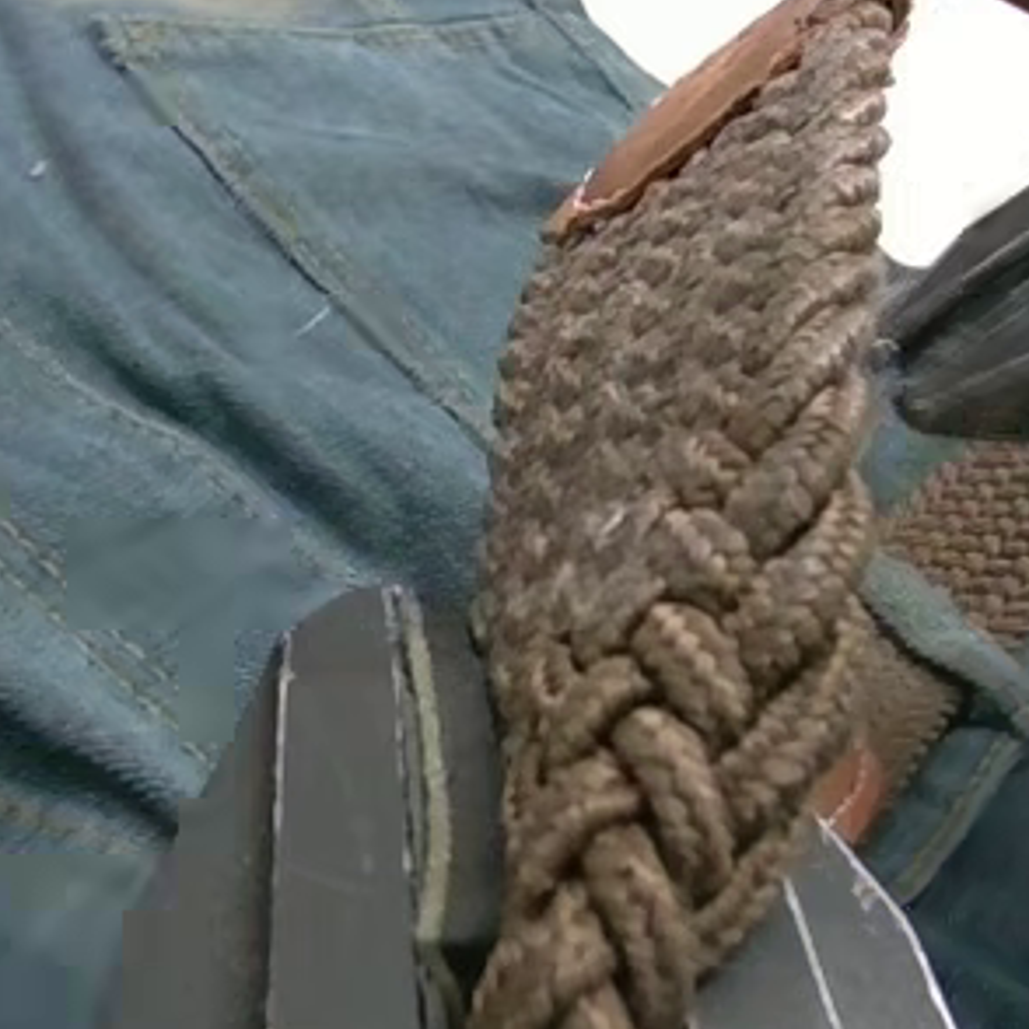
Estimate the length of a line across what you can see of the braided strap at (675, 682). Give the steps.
Actual span ≈ 1.8 cm
Edges: (490, 667), (849, 697)
Span in pixels = √((849 - 490)² + (697 - 667)²) = 360 px
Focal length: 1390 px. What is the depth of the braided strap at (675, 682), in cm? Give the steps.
Distance = focal length × actual span / span in pixels = 1390 × 1.8 / 360 = 7.0 cm
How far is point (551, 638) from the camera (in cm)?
6.9
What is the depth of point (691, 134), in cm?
8.9
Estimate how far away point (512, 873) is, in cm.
6.2
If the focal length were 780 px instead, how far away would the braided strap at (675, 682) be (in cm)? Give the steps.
Distance = focal length × actual span / span in pixels = 780 × 1.8 / 360 = 3.9 cm
